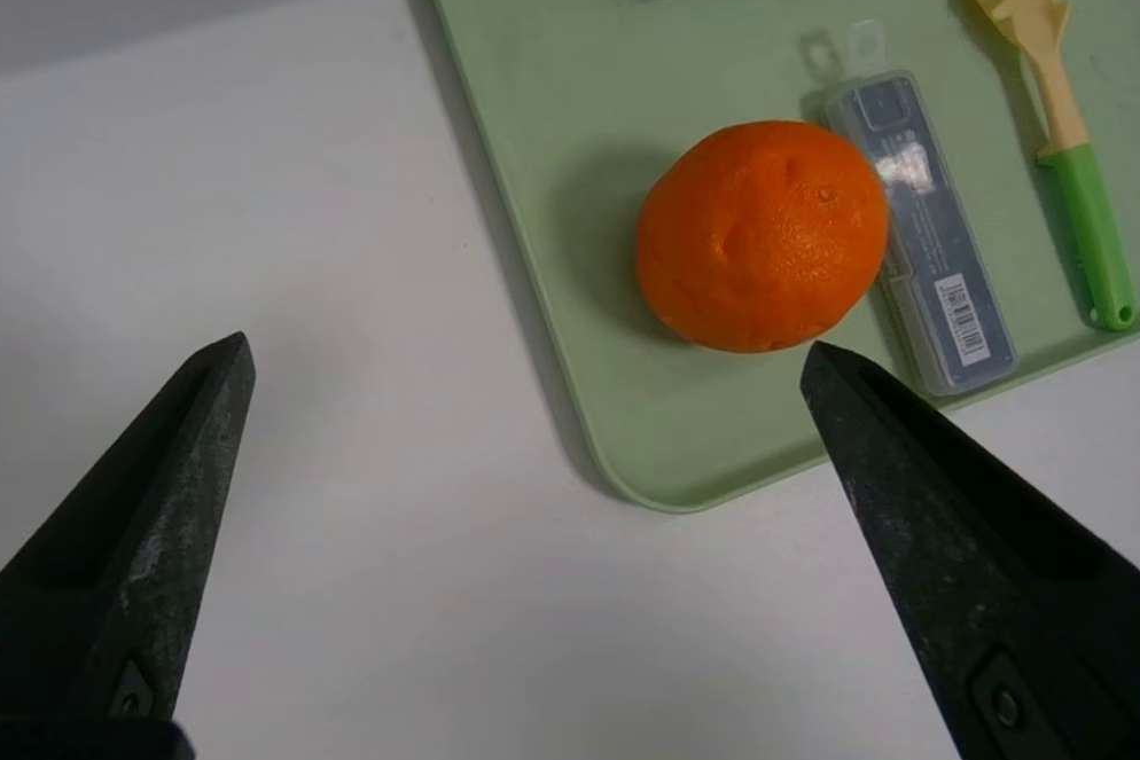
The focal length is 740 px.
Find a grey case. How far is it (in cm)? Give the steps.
Position in the image: (929, 227)
Endpoints: (861, 79), (976, 389)
Apparent size = √((976 - 861)² + (389 - 79)²) = 331 px
True size ≈ 12.5 cm
Depth = focal length · true size / apparent size = 740 · 12.5 / 331 = 27.9 cm
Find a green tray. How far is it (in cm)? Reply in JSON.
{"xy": [563, 143], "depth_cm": 27.6}
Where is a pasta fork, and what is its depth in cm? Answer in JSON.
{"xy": [1067, 120], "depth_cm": 29.3}
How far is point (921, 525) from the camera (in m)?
0.09
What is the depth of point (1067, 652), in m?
0.07
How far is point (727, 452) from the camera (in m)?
0.28
